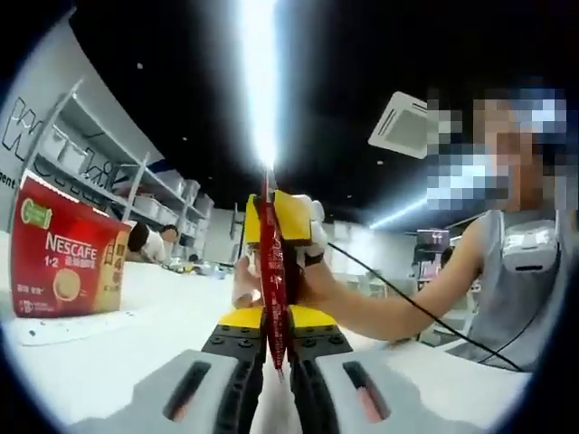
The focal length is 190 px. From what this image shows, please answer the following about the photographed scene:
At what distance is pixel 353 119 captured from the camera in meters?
1.93

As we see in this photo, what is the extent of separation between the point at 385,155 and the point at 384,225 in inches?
119.80

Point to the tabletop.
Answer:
[109,353]

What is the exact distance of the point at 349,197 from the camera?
3.95 m

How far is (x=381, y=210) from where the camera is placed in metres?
4.26

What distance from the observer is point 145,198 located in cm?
222.7

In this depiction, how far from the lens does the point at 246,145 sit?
2.74 meters

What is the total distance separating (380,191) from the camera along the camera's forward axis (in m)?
3.42

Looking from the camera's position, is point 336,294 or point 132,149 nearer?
point 336,294

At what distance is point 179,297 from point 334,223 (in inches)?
192.54

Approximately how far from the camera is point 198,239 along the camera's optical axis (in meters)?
4.22

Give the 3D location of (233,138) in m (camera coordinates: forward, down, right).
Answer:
(2.603, -1.210, -0.730)

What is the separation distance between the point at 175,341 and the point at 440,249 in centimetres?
324.4

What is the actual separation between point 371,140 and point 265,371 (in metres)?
2.52

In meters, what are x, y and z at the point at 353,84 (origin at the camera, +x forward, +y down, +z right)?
(1.445, -1.340, 0.696)

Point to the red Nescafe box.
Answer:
(64, 252)

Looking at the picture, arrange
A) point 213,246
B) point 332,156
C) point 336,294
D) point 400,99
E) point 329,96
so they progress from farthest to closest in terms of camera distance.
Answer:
1. point 213,246
2. point 332,156
3. point 329,96
4. point 400,99
5. point 336,294

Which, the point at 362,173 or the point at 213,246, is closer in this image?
the point at 362,173

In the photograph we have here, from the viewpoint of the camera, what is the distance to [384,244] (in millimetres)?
4751
